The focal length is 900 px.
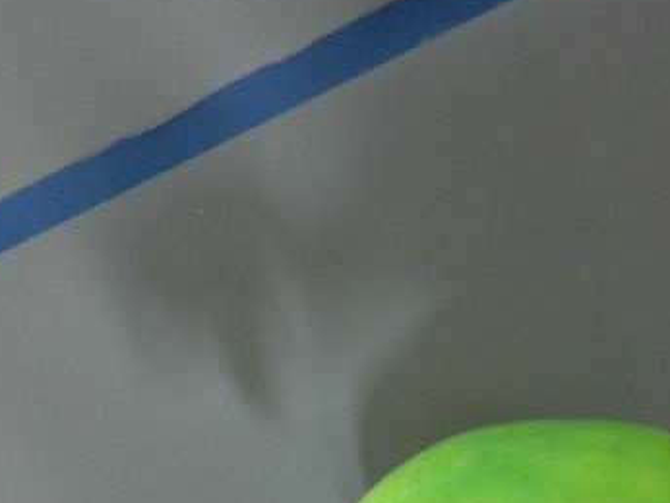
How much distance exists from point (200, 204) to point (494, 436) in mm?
74

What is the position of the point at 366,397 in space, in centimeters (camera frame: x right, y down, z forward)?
(0.7, 3.0, 18.8)

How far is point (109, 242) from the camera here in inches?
7.40

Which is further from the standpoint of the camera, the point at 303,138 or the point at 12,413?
the point at 12,413

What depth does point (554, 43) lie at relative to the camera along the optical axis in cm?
16.8

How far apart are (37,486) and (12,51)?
0.093m

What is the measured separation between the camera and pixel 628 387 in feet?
0.593

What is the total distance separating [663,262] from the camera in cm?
17.4

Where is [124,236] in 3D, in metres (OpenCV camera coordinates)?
(-0.043, -0.003, 0.187)

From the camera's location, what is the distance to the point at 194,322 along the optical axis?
189mm

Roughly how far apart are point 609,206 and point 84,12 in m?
0.109

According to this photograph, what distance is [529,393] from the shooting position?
0.184 m

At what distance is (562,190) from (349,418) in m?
0.065

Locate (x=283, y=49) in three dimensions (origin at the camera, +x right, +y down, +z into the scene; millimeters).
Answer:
(-10, -39, 175)

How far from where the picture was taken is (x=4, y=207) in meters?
0.189

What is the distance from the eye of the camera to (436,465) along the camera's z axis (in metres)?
0.155

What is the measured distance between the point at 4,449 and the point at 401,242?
9.7cm

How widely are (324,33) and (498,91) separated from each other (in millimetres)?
36

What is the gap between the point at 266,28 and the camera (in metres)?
0.174

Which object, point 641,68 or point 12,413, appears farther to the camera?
point 12,413
